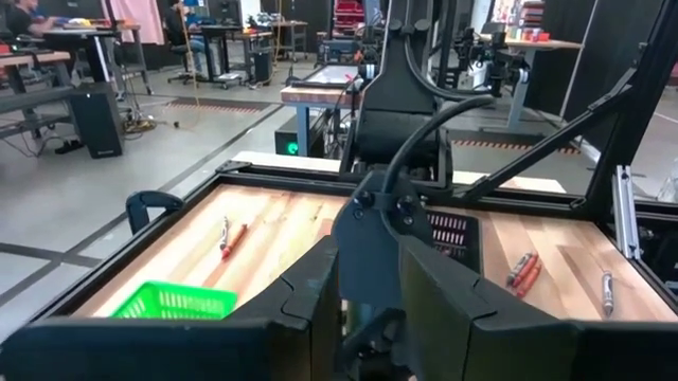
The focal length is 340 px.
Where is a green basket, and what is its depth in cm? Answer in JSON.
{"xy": [163, 301], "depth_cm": 37.6}
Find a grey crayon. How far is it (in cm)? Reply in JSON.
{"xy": [608, 296], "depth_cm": 44.2}
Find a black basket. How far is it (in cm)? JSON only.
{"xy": [456, 228], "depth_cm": 53.3}
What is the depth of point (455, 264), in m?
0.082
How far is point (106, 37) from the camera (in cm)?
368.3
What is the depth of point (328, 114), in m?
2.728
